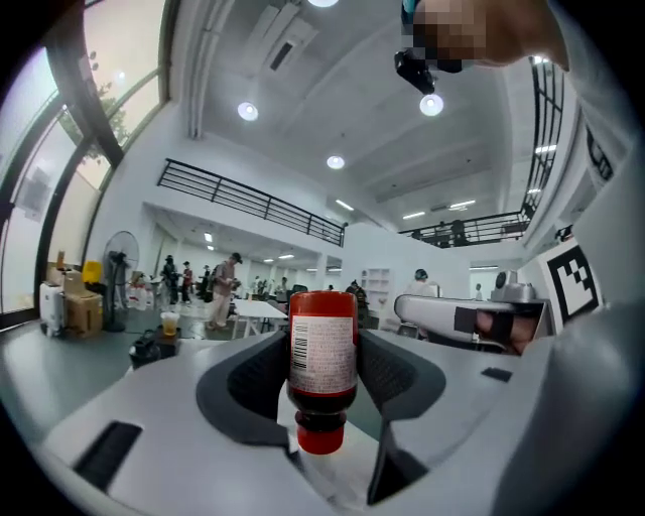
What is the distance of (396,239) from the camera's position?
423.8 centimetres

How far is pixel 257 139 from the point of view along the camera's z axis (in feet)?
13.881

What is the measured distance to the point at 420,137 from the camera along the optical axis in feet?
12.355

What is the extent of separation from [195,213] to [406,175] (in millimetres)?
7627

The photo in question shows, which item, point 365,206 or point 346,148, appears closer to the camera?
point 346,148

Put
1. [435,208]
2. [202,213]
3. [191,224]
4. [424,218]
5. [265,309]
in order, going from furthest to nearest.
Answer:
[424,218] > [435,208] > [191,224] > [202,213] > [265,309]

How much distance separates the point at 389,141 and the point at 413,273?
4499mm

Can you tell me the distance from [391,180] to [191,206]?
740.4 centimetres

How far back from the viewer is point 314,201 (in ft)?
18.569

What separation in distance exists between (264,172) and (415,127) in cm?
513.0

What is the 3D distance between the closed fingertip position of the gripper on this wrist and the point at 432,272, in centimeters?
428.5

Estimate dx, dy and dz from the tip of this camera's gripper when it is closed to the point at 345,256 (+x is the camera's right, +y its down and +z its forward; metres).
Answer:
(0.914, -0.110, 5.651)

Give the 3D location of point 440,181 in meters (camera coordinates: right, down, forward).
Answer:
(5.129, -3.263, 5.145)

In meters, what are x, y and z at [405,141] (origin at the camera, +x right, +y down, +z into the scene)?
(2.915, -4.018, 4.106)

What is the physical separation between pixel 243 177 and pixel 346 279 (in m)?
4.768

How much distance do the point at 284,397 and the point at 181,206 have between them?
4518 millimetres

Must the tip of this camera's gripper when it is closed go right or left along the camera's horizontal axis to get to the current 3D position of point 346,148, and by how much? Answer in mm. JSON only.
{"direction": "right", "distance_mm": 930}

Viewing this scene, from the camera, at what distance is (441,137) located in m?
3.456

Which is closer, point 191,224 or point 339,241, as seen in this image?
point 191,224

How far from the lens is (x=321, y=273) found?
5.389m

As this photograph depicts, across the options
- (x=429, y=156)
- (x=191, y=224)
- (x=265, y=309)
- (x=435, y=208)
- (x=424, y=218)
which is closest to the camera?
(x=265, y=309)

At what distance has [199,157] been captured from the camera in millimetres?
3228

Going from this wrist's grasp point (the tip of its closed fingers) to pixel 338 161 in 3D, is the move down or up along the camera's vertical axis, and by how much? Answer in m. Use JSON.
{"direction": "up", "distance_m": 3.114}

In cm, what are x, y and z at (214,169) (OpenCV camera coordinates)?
(-307.0, -254.3, 350.6)

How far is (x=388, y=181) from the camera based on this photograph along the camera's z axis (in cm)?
619.1

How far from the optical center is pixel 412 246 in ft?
12.543

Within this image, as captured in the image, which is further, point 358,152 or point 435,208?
point 435,208
